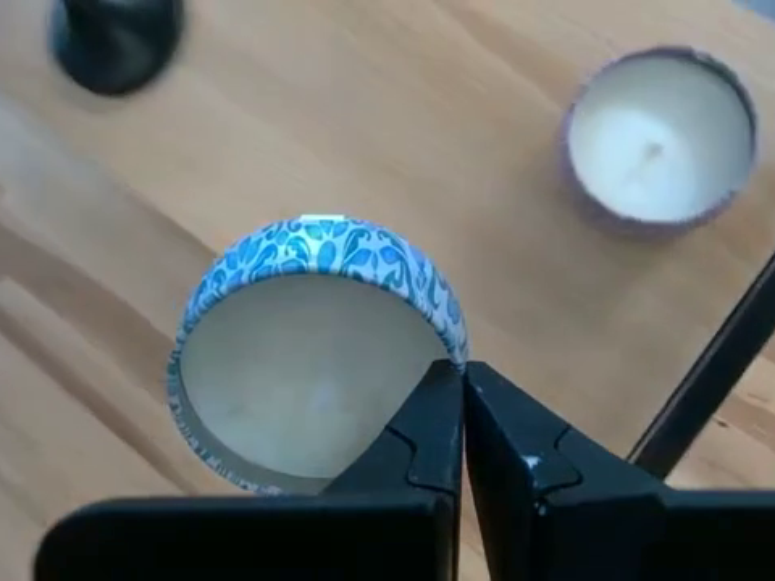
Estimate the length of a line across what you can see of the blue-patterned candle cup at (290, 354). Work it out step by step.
Physical span ~ 6.5 cm
Edges: (188, 441), (416, 248)
Span in the image = sqrt((416 - 188)**2 + (441 - 248)**2) = 299 px
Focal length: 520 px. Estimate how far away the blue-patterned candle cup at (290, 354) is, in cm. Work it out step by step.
Distance from the camera = focal length * physical span / span in the image = 520 * 6.5 / 299 = 11.3 cm
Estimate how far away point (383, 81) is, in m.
0.219
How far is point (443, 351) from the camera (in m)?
0.109
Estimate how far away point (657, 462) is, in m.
0.158
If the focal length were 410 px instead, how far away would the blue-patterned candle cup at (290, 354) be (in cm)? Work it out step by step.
Distance from the camera = focal length * physical span / span in the image = 410 * 6.5 / 299 = 8.9 cm
